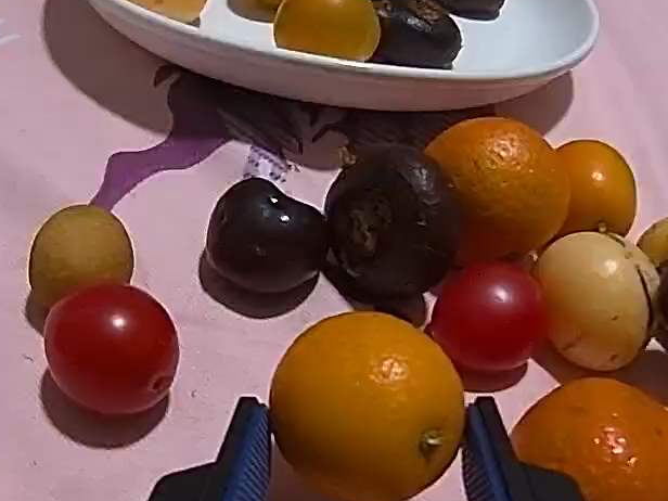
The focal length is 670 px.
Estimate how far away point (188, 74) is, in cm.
23.9
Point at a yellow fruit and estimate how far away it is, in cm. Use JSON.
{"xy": [79, 254], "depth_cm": 14.9}
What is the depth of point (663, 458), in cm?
12.2
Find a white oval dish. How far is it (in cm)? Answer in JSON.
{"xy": [513, 48], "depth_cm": 30.4}
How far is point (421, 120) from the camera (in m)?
0.26
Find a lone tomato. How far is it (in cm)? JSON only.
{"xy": [112, 348], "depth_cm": 13.0}
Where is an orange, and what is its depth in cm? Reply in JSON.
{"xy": [367, 407], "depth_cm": 11.0}
